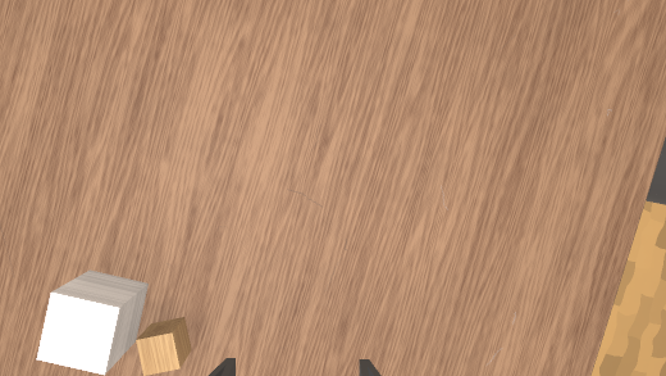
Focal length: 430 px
(1) How should the jaws travel relative to themselves to get to point (528, 220)? (Unit: centimeters)
Solution: 14.6 cm right, then 1.5 cm up, then 15.6 cm forward
(2) The cube at pixel (92, 321): left or right of the hand?
Solution: Left
(3) What direction, left or right, puts the gripper in line with point (369, 309)?
Solution: Right
